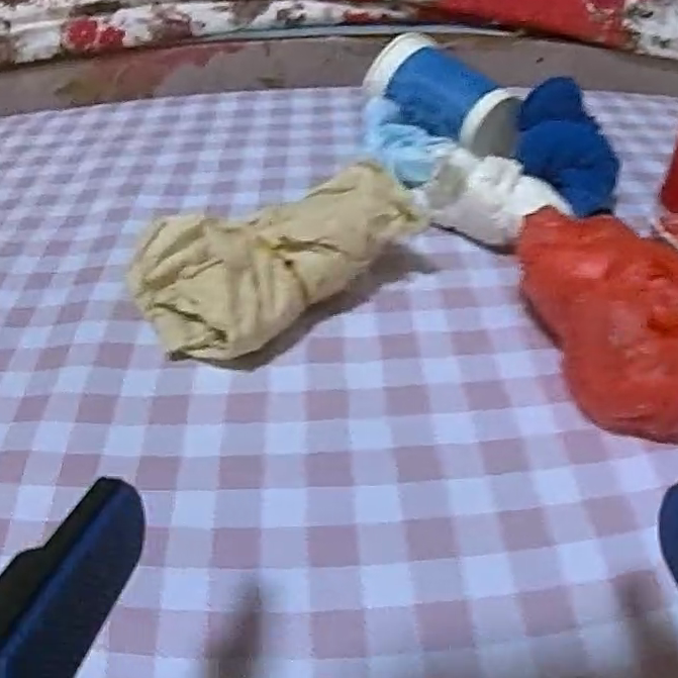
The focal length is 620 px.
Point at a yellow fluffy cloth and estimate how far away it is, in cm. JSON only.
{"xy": [220, 287], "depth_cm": 21.7}
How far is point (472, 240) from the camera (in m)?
0.30
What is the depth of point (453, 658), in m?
0.14
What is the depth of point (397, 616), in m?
0.15
